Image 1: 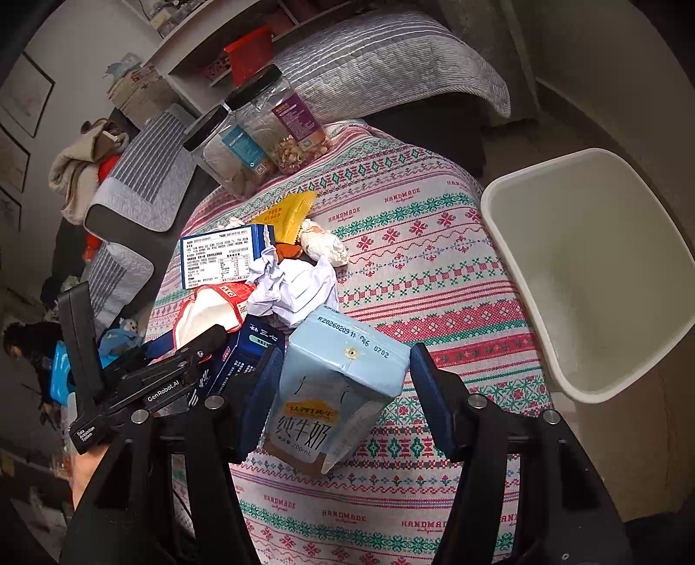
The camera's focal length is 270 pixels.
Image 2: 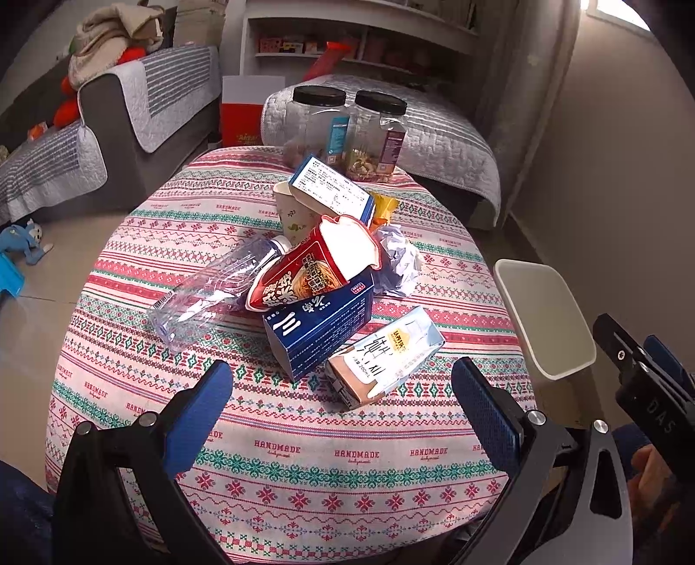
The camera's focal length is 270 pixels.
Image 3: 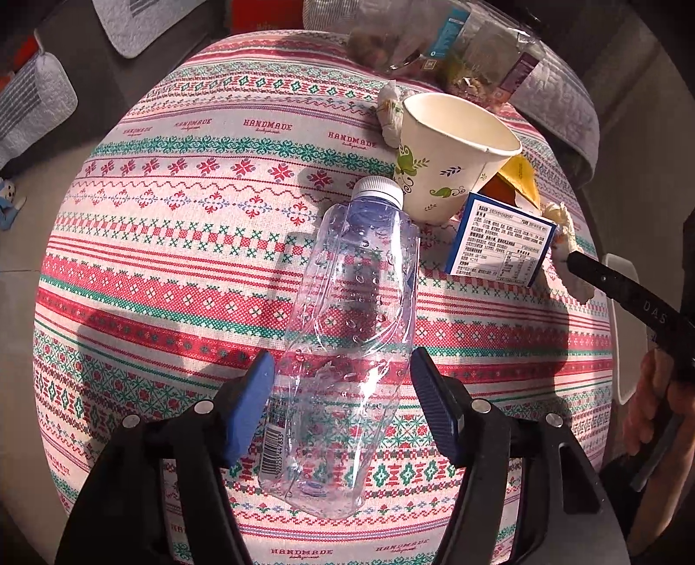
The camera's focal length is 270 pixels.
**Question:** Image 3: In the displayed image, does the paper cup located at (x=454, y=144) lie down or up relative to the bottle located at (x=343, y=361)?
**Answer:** up

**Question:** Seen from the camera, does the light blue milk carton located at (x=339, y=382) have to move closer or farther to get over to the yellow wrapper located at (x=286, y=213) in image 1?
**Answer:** farther

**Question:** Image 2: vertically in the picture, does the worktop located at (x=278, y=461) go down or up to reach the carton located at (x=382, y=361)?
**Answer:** up

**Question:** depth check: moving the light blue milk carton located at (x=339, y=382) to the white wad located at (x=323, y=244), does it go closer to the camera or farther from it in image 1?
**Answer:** farther

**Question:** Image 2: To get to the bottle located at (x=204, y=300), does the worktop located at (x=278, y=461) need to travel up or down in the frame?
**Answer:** up

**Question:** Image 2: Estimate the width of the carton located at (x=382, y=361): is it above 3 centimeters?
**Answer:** Yes

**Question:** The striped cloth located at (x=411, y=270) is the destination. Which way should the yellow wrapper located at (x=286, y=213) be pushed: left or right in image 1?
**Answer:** right

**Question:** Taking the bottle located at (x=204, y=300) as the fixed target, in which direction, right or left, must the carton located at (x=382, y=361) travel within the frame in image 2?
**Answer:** left

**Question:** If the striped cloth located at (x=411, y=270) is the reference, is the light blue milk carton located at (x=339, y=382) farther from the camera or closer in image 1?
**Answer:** closer

